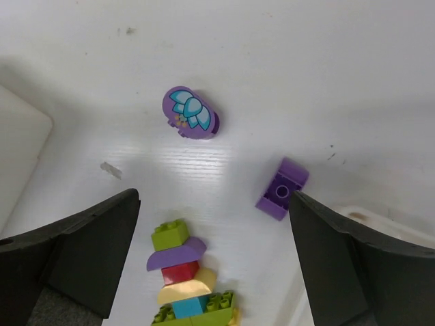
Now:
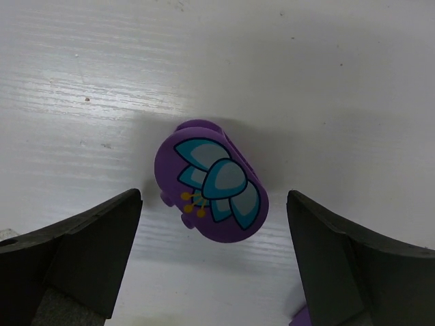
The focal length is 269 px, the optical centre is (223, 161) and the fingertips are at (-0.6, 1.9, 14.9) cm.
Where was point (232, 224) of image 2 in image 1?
[199, 128]
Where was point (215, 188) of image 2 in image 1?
[189, 111]
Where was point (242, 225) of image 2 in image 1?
[204, 128]
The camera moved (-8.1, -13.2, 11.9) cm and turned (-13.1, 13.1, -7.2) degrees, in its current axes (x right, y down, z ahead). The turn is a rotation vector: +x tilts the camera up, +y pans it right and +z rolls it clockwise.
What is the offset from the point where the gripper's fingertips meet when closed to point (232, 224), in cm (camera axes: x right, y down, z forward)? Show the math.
Match in image 1: (199, 128)
Lens distortion: small
Without the rotation = (199, 128) rotated by (13.1, -13.1, 7.2) degrees = (140, 52)
Shift in y = 52 − 224 = -172 px
Pixels from centre = 52 − 161 = -109 px
Depth = (focal length × move down − pixels from centre × move ahead) / shift = (269 × (-13.2) − (-109) × 11.9) / (-172) = (-3550.8 − (-1297.1)) / (-172) = -2253.7 / (-172) = 13.1 cm
Right of the camera = (x − centre x) × depth / focal length = (232 − 223) × 13.1 / 269 = 0.4 cm
Down from the camera = (y − centre y) × depth / focal length = (224 − 161) × 13.1 / 269 = 3.1 cm
Offset = (right, down, depth) − fingertips = (0.4, 3.1, 13.1) − (-0.6, 1.9, 14.9) = (1.0, 1.2, -1.8) cm
Would the fingertips close on that exact spot? yes
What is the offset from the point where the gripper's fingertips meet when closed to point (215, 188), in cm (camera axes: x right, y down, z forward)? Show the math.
Match in image 1: (189, 111)
Lens distortion: small
Without the rotation = (189, 111) rotated by (13.1, -13.1, 7.2) degrees = (130, 29)
Shift in y = 29 − 188 = -159 px
Pixels from centre = 29 − 161 = -132 px
Depth = (focal length × move down − pixels from centre × move ahead) / shift = (269 × (-13.2) − (-132) × 11.9) / (-159) = (-3550.8 − (-1570.8)) / (-159) = -1980 / (-159) = 12.5 cm
Right of the camera = (x − centre x) × depth / focal length = (215 − 223) × 12.5 / 269 = -0.4 cm
Down from the camera = (y − centre y) × depth / focal length = (188 − 161) × 12.5 / 269 = 1.3 cm
Offset = (right, down, depth) − fingertips = (-0.4, 1.3, 12.5) − (-0.6, 1.9, 14.9) = (0.2, -0.6, -2.4) cm
Would the fingertips close on that exact spot? no
